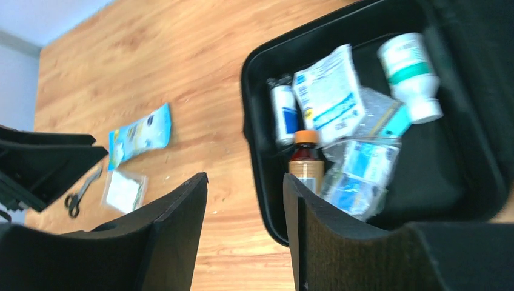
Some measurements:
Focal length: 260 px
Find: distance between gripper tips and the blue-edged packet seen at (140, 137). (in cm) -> 42.6 centimetres.
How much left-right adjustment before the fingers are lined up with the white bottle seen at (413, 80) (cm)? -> Right: 18.0 centimetres.
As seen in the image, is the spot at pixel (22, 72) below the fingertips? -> No.
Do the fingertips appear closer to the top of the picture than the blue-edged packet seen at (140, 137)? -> No.
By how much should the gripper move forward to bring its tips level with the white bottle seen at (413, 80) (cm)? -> 15.7 centimetres.
